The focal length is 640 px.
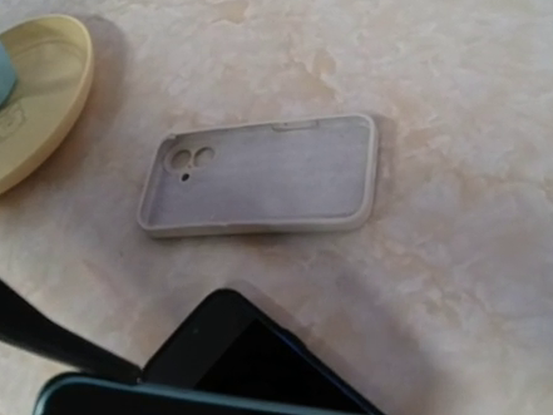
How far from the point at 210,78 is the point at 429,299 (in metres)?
0.240

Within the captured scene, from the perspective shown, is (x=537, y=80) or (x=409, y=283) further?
(x=537, y=80)

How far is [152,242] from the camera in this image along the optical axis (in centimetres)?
40.0

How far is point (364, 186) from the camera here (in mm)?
357

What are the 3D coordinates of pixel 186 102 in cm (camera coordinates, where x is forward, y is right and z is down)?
(45.8, -6.5, -7.6)

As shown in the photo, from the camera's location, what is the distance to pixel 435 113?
0.372 metres

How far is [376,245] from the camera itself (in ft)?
1.117

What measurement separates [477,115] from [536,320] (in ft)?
0.425

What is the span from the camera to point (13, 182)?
46.2cm

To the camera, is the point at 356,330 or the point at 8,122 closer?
the point at 356,330

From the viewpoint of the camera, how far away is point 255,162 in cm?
40.2

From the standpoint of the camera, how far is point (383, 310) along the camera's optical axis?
32.0cm

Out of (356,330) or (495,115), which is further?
(495,115)

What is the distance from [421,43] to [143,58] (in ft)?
0.743

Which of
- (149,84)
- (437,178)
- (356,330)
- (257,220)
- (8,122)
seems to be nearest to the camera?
(356,330)

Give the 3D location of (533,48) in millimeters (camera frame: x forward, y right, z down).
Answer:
(371, 157, -99)

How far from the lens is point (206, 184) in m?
0.407

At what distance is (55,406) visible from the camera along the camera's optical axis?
0.189 meters

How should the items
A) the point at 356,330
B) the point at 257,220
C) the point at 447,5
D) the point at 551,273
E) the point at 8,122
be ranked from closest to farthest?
the point at 551,273, the point at 356,330, the point at 257,220, the point at 447,5, the point at 8,122

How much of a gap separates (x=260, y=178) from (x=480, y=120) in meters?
0.136

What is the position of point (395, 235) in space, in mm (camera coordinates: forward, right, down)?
(340, 64, 15)

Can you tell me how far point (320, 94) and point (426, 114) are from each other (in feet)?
0.246

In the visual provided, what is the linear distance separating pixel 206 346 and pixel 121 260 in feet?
0.333
